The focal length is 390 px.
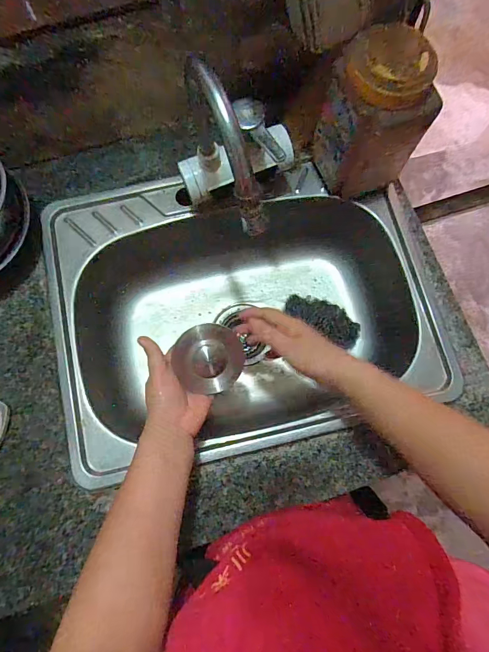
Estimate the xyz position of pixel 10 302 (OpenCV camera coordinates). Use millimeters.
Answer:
(-343, -35, 567)

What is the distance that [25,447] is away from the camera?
1.699 ft

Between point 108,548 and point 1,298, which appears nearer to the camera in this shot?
point 108,548

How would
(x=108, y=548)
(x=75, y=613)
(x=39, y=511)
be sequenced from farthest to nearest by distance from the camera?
(x=39, y=511)
(x=108, y=548)
(x=75, y=613)

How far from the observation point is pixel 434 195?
1.57 meters

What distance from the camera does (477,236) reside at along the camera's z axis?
1.58 meters

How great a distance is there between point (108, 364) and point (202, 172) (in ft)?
1.14

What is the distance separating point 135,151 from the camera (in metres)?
0.61

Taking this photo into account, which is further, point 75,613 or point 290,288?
point 290,288

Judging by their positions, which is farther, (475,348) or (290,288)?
(290,288)

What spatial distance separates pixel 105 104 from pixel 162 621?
2.092 feet

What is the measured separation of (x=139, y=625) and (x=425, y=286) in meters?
0.53

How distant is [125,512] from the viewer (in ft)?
1.21

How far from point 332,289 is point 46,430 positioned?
0.51 metres

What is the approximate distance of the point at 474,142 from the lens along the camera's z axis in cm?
168.5

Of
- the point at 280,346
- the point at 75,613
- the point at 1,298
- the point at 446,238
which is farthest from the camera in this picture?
the point at 446,238

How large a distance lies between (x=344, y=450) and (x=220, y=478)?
16.8cm

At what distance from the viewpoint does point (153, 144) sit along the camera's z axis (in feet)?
1.99

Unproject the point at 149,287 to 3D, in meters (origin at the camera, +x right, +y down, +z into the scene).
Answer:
(-0.169, -0.068, 0.688)

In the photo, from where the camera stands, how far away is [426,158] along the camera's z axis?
1.54 meters

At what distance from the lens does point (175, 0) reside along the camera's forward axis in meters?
0.49

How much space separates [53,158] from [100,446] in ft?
1.42

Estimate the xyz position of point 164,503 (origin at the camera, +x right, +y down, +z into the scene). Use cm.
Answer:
(-7.8, 17.4, 37.9)
